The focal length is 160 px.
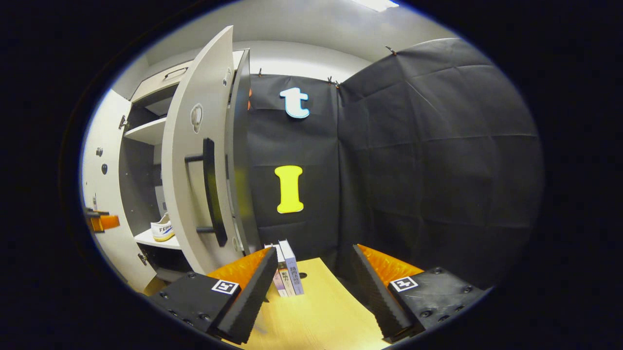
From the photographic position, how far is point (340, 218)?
907 mm

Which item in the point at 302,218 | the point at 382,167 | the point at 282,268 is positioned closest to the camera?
the point at 282,268

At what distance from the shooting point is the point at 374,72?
60.6cm

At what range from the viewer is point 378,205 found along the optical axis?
68.6cm

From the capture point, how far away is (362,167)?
77.1cm

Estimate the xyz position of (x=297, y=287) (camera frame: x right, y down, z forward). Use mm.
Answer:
(-52, 436, 423)

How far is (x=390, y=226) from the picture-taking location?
623 mm

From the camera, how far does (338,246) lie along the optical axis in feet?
3.08

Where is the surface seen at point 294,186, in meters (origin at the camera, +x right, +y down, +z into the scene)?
(-0.089, 0.047, 0.806)

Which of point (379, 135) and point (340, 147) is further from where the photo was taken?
point (340, 147)

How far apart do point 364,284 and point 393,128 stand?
2.272 ft

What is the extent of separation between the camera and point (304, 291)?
1.528ft

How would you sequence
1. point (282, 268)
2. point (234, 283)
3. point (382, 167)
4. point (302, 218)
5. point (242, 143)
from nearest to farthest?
point (234, 283), point (282, 268), point (242, 143), point (382, 167), point (302, 218)

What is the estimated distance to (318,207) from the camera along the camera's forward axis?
86.5cm

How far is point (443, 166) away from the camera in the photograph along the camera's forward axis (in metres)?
0.41

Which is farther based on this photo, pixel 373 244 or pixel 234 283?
pixel 373 244

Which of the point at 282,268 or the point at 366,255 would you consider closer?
the point at 366,255

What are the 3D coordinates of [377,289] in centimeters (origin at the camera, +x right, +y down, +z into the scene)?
(3.9, 7.4, 6.2)

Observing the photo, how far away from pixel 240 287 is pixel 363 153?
2.604ft

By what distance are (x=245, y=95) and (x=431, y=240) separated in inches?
39.27

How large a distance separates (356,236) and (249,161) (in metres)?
0.74

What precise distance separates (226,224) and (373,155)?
2.246 ft

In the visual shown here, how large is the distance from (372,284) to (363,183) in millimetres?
736
